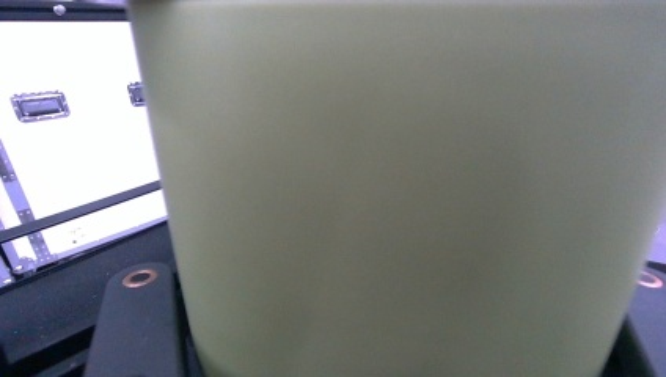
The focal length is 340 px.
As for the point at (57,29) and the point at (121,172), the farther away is the point at (121,172).
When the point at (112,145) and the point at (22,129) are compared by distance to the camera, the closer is the point at (22,129).
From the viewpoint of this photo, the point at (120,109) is 146 cm away.
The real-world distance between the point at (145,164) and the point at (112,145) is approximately 15 cm.
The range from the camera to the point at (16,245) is 134 cm.
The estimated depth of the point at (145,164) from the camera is 157 cm.
